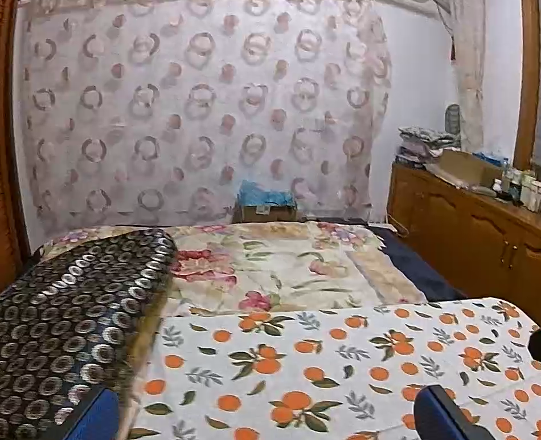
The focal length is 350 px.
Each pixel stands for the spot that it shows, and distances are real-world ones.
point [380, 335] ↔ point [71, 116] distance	201 cm.
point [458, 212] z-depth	167 cm.
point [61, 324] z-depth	24 cm.
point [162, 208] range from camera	203 cm.
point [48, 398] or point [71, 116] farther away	Point [71, 116].
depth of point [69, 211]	189 cm.
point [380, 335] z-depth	38 cm.
